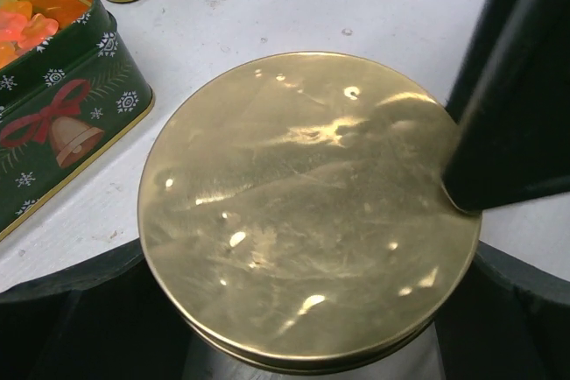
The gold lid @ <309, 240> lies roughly 0.067 metres from the fingertips.
